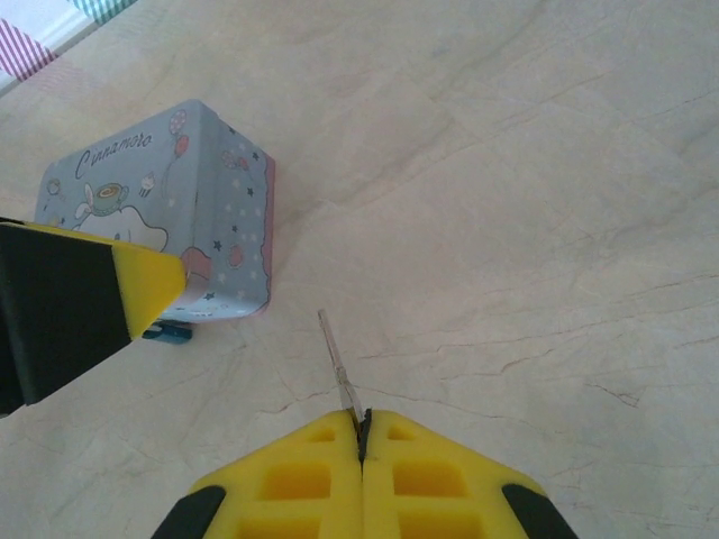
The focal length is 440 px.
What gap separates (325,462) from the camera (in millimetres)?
71

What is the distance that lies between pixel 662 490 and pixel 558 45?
0.231m

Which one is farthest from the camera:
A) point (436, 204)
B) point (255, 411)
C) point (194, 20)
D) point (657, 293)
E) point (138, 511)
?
point (194, 20)

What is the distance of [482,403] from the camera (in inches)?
8.76

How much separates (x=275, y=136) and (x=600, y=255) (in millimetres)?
241

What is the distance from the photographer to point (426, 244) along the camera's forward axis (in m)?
0.259

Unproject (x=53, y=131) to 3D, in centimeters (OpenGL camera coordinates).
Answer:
(-36.1, 16.7, -52.4)

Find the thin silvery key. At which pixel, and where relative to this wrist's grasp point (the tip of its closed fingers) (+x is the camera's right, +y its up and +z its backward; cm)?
(337, 365), offset (-1.2, -2.2, -17.4)

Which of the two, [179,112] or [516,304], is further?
[179,112]

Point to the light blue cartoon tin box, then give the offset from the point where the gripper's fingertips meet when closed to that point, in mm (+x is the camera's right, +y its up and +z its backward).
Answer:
(157, 202), offset (-120, 76, -173)

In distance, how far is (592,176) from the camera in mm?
225

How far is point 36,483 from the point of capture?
1.232ft

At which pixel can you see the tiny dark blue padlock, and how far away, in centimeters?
(169, 332), 31.4 centimeters

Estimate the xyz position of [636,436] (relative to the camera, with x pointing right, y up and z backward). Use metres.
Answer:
(0.122, -0.072, -0.190)

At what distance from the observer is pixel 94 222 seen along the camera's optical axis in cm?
29.2

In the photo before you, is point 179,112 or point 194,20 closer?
point 179,112

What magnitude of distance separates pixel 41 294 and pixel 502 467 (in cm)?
14.6

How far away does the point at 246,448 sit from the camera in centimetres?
28.3

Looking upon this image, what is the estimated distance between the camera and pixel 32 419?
401mm

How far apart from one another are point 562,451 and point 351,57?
0.944ft
